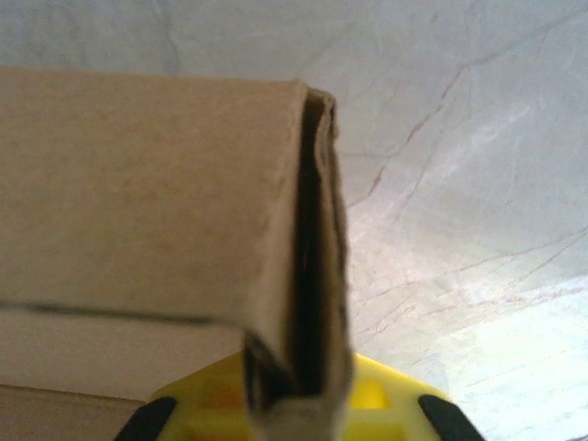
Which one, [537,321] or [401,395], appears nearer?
[401,395]

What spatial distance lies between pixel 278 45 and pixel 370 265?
0.10m

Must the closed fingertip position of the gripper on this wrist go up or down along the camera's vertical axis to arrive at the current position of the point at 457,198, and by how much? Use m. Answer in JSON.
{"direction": "up", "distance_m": 0.044}

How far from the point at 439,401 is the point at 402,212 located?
0.09 metres

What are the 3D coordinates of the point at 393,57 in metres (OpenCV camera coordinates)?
(0.032, -0.050, 0.109)

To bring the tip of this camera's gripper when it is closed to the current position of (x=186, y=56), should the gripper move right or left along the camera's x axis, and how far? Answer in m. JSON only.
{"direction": "left", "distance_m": 0.035}

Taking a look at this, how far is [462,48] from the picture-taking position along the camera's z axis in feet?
0.35

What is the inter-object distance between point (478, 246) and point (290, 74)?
102 mm

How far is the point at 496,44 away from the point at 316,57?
2.07 inches

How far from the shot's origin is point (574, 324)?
0.17 m

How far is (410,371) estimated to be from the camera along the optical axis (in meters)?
0.21

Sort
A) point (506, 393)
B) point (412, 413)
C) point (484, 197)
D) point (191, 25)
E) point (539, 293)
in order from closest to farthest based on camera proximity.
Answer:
point (412, 413)
point (191, 25)
point (484, 197)
point (539, 293)
point (506, 393)

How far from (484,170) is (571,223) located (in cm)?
4.4

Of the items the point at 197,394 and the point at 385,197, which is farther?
the point at 385,197

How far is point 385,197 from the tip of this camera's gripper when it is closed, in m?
0.07

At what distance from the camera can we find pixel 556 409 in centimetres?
21.3

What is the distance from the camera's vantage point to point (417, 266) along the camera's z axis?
159 millimetres

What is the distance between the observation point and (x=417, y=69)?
11.1cm

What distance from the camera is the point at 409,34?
105 mm

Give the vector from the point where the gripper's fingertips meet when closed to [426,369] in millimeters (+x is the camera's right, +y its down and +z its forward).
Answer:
(76, 49, 111)

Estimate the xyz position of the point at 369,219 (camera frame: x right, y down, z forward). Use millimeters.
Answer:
(32, -1, 146)

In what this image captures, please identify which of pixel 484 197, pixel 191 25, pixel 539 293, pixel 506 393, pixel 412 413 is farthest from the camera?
pixel 506 393

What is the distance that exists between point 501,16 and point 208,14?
8.4 cm

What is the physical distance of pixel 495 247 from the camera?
0.485ft

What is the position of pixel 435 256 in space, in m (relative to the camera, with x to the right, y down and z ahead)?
(0.063, 0.015, 0.154)

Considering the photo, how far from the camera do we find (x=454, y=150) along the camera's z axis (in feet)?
0.41
